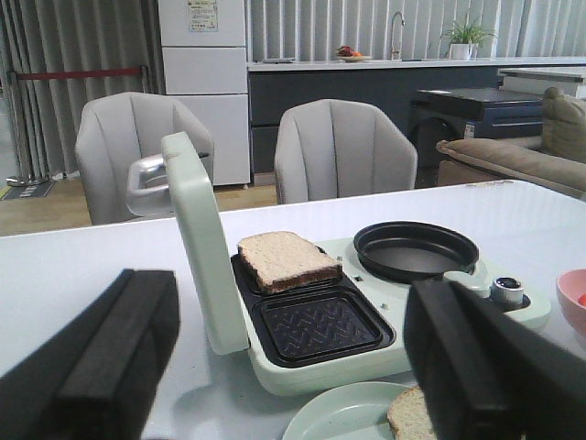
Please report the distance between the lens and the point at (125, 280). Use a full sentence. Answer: From the look of it, the point at (125, 280) is 4.1 inches from the camera.
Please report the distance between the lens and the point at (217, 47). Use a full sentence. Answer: From the look of it, the point at (217, 47) is 123.0 inches from the camera.
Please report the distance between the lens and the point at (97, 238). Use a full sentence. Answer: From the look of it, the point at (97, 238) is 32.4 inches from the camera.
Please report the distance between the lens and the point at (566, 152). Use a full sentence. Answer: From the look of it, the point at (566, 152) is 70.6 inches from the camera.
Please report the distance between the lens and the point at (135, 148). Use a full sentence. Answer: From the look of it, the point at (135, 148) is 66.6 inches from the camera.
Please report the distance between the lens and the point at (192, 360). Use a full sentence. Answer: From the look of it, the point at (192, 360) is 19.8 inches from the camera.
